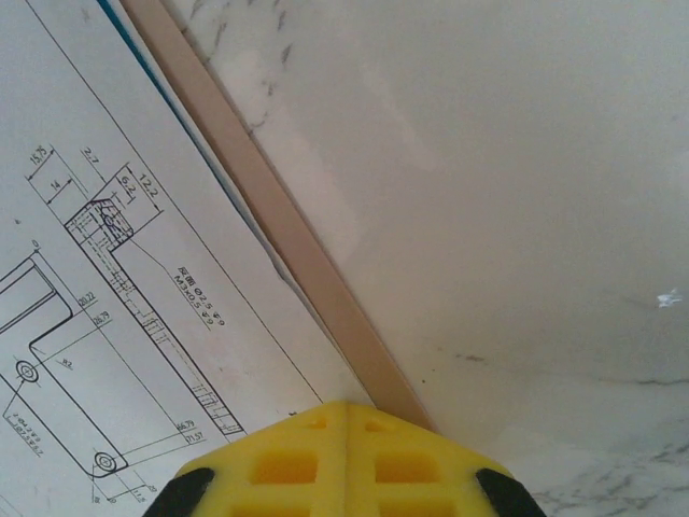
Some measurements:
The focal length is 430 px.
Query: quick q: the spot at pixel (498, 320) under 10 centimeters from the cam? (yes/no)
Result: yes
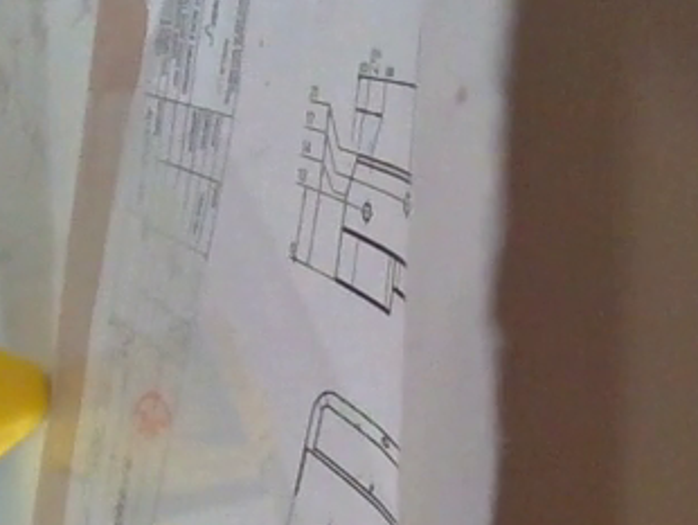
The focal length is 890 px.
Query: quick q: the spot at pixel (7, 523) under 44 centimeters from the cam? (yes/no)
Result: yes
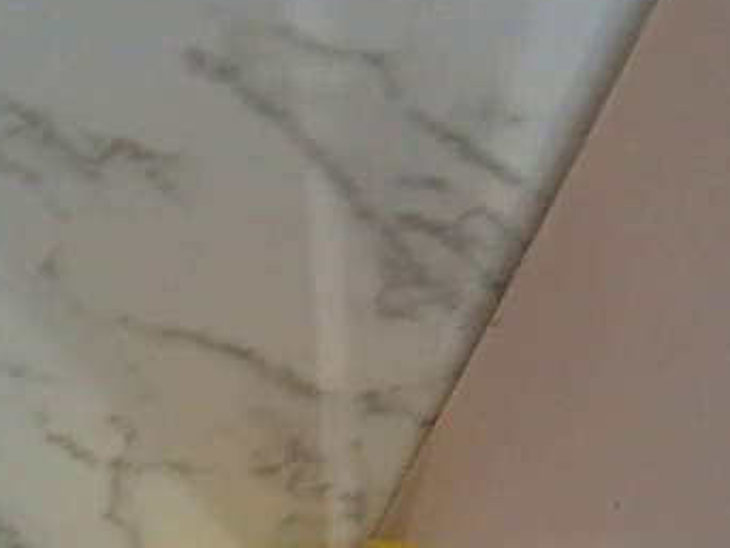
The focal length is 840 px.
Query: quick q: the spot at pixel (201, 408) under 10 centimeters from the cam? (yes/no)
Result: yes
